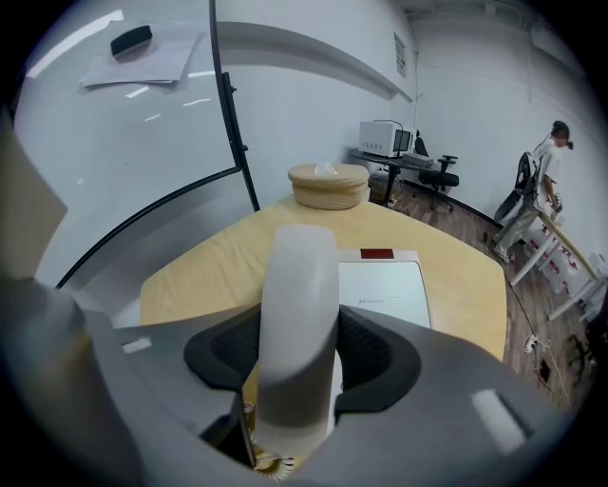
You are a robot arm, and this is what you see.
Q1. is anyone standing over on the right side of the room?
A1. Yes, a person in light clothes is standing there.

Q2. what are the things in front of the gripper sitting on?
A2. Light wood tabletop

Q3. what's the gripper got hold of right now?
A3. It's holding an off-white handset between its black fingers.

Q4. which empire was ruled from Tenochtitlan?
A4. The Aztec Empire

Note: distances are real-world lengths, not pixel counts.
Q5. Between the point at 187,276 and the point at 287,194, how far is it?
A5. 0.833 m.

Q6. The point at 294,365 and the point at 316,201: distance?
A6. 0.337 m.

Q7. Along the viewing direction, how far away is the handset at 298,303?
A7. 0.077 m.

Q8. In the actual world, the point at 233,227 is how far from the handset at 298,303?
A8. 0.338 m.

